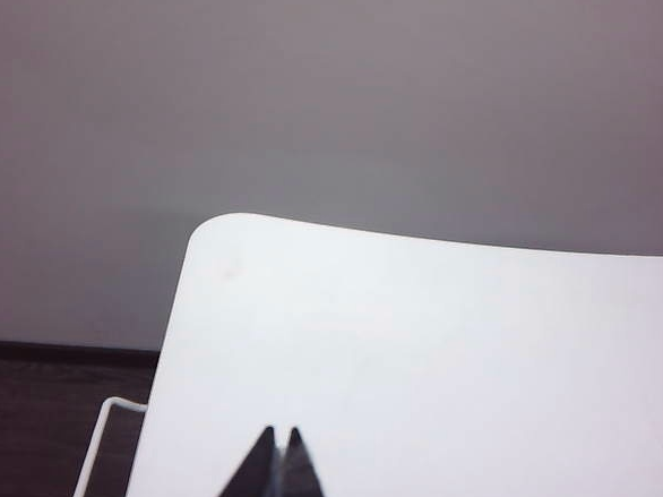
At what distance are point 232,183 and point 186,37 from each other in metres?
0.233

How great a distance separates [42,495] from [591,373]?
3.156ft

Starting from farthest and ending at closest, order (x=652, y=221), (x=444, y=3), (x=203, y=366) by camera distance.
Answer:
1. (x=652, y=221)
2. (x=444, y=3)
3. (x=203, y=366)

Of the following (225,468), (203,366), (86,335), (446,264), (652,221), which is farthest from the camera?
(86,335)

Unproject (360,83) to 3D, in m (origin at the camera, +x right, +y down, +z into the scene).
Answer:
(0.041, -0.235, 0.728)

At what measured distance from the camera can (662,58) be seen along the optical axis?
718 millimetres

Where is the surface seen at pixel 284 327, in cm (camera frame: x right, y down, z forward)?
(-3.5, 5.8, 37.9)

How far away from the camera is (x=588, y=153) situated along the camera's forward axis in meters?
0.813

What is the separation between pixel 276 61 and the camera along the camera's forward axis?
2.314 feet

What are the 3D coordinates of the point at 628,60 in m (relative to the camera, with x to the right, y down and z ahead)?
(0.414, -0.262, 0.718)

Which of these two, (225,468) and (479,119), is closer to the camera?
(225,468)

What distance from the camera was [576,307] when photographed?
0.440m

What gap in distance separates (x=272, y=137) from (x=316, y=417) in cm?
53.8

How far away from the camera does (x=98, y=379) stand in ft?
3.674

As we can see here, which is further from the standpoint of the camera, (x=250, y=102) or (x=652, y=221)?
(x=652, y=221)

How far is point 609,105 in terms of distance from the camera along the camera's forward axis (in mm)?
763

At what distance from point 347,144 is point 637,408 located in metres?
0.540

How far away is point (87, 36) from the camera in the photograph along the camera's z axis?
0.682m

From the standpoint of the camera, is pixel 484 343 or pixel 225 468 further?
pixel 484 343

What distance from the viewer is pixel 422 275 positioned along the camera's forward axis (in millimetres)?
447

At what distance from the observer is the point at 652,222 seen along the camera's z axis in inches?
35.82

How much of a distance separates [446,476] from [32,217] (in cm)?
82.7

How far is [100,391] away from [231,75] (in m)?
0.755
